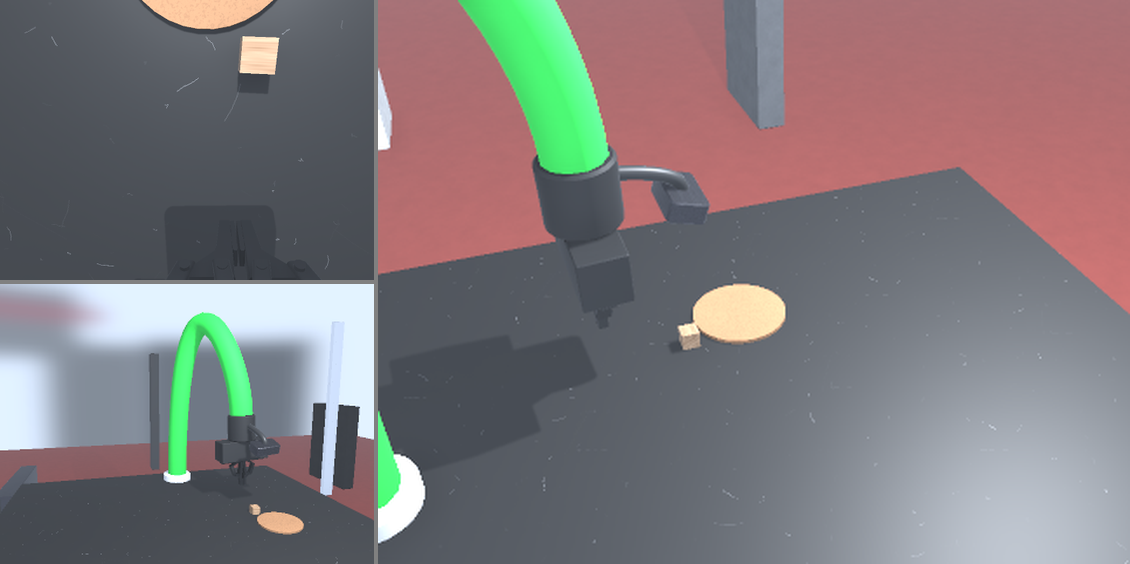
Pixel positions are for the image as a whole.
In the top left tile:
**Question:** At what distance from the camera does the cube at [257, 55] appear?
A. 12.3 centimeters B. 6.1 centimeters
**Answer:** A.

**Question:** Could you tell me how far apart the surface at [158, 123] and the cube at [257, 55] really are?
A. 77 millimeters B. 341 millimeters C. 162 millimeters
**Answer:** A.

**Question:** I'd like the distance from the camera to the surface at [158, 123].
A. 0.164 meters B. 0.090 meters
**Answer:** A.

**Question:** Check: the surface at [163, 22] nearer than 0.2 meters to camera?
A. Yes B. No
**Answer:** A.

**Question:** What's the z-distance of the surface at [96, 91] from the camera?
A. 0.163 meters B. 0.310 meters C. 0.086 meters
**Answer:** A.

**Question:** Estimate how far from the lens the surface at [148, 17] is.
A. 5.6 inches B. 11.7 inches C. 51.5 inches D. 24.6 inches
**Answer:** A.

